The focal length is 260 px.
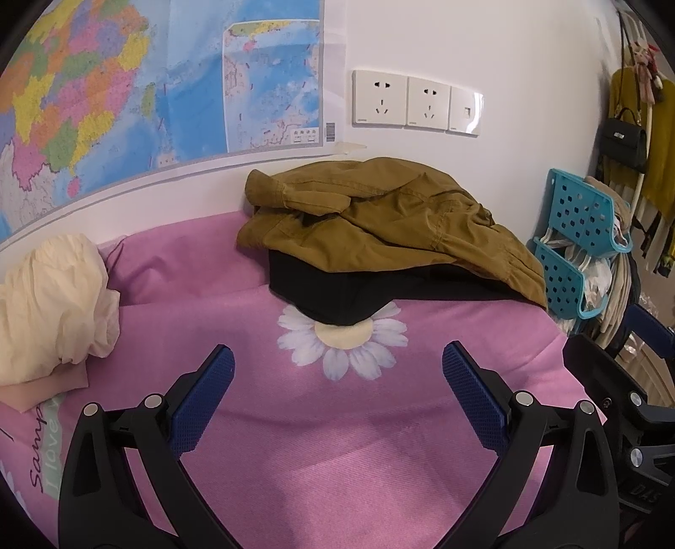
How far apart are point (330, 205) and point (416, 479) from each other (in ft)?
0.93

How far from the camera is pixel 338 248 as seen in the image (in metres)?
0.28

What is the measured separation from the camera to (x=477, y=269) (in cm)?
27.2

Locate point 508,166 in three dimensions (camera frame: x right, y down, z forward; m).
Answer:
(0.390, -0.248, 0.457)

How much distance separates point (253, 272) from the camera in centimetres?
38.9

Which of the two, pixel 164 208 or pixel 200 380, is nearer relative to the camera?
pixel 200 380

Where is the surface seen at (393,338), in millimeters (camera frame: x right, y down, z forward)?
(59, 64, 259)

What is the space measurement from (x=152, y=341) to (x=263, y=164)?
0.916 ft

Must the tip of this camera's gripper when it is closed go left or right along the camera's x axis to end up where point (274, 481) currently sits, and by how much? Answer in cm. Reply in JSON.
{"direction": "left", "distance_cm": 4.5}

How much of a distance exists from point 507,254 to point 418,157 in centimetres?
22.3

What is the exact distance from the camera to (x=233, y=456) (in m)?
0.16

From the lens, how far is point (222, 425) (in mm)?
176

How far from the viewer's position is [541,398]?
0.18 meters

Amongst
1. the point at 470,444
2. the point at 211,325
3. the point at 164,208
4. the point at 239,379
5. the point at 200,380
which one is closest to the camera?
the point at 200,380

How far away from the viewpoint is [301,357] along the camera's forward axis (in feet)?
0.79

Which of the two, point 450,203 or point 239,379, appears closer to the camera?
point 239,379

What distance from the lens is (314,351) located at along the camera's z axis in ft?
0.81

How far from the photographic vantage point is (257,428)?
17.9 centimetres

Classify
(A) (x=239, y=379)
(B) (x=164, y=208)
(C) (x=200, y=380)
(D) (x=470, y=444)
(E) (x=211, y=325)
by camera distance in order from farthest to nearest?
(B) (x=164, y=208), (E) (x=211, y=325), (A) (x=239, y=379), (D) (x=470, y=444), (C) (x=200, y=380)

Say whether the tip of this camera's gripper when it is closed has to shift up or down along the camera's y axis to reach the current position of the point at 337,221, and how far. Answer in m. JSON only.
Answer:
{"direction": "up", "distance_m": 0.098}

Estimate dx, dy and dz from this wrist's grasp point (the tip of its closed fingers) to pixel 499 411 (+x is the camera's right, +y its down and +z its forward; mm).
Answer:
(50, 6, -70)

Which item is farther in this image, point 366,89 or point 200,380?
point 366,89

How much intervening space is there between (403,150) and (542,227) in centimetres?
58.2

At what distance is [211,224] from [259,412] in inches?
11.15

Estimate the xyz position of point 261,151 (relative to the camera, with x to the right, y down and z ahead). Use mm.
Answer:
(-106, -177, 330)

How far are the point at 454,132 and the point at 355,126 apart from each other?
0.19m

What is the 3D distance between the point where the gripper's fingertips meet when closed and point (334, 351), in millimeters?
123
